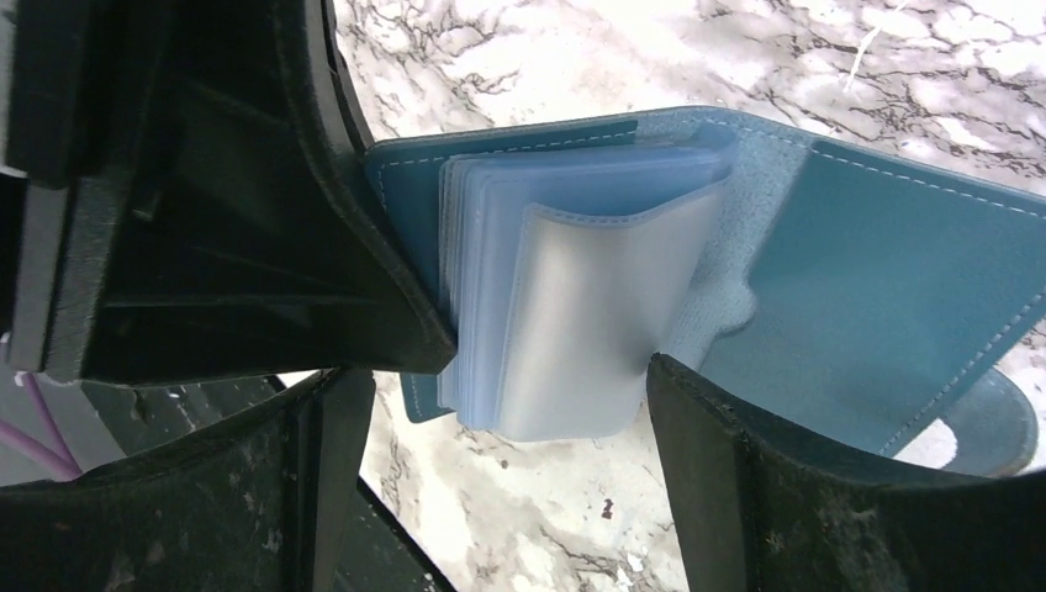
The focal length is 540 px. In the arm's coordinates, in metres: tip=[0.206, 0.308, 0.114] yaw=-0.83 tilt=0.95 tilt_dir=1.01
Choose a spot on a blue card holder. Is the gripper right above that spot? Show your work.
Blue card holder: pixel (866, 292)
Spot straight below the gripper: (507, 367)
Offset right in the picture ≈ 0.089 m
Offset up in the picture ≈ 0.019 m
Picture right, in the arm's axes = (cos(yaw), sin(yaw)) = (cos(-0.83), sin(-0.83)) = (0.675, -0.738)
Picture up, in the arm's axes = (-sin(yaw), cos(yaw)) = (0.738, 0.675)
Move = offset right × picture right + offset up × picture up = 0.089 × (0.675, -0.738) + 0.019 × (0.738, 0.675) = (0.074, -0.053) m
Target = tip + move = (0.206, 0.308) + (0.074, -0.053) = (0.280, 0.255) m
Distance to move = √(0.074² + (-0.053)²) = 0.091 m
Lined up (within 0.02 m)? 0.091 ≥ 0.02, so no
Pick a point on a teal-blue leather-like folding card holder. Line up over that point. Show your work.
Teal-blue leather-like folding card holder: pixel (691, 233)
Spot straight below the gripper: (507, 367)
Offset right in the picture ≈ 0.050 m
Offset up in the picture ≈ 0.033 m
Picture right, in the arm's axes = (cos(yaw), sin(yaw)) = (cos(-0.83), sin(-0.83)) = (0.675, -0.738)
Picture up, in the arm's axes = (-sin(yaw), cos(yaw)) = (0.738, 0.675)
Move = offset right × picture right + offset up × picture up = 0.050 × (0.675, -0.738) + 0.033 × (0.738, 0.675) = (0.058, -0.015) m
Target = tip + move = (0.206, 0.308) + (0.058, -0.015) = (0.264, 0.293) m
Distance to move = √(0.058² + (-0.015)²) = 0.060 m
Lined up to begin with (within 0.02 m)? 0.060 ≥ 0.02, so no
